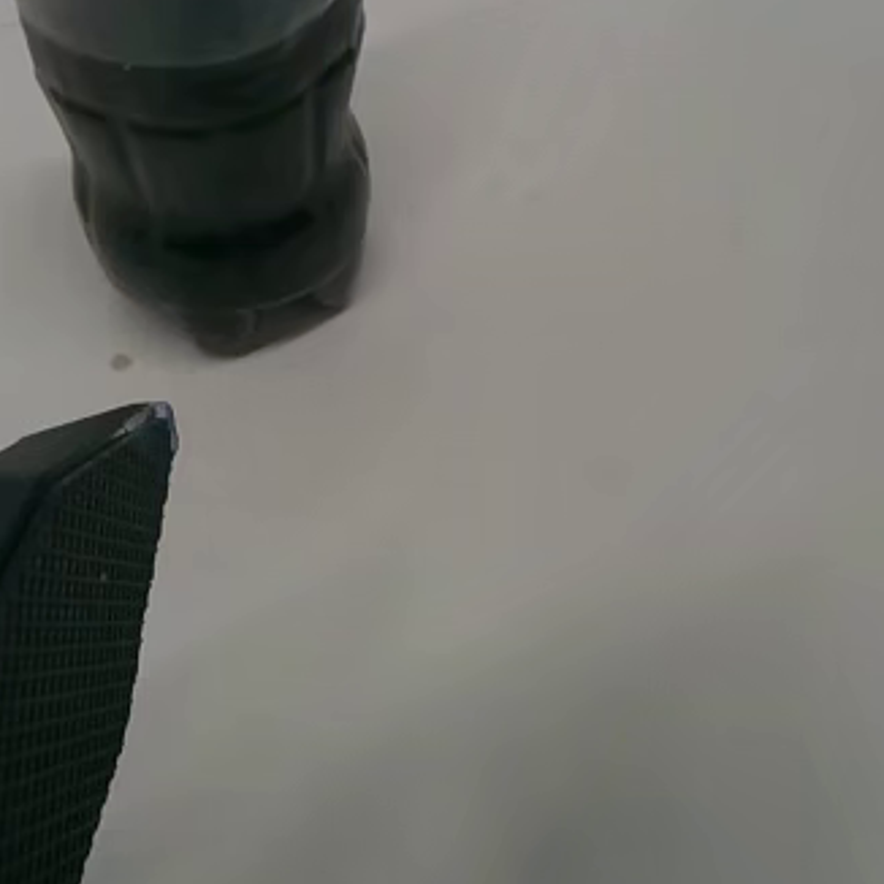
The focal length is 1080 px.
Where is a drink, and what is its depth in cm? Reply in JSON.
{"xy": [196, 58], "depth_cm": 17.7}
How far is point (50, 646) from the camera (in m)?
0.071
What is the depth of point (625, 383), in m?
0.226
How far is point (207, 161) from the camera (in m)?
0.193
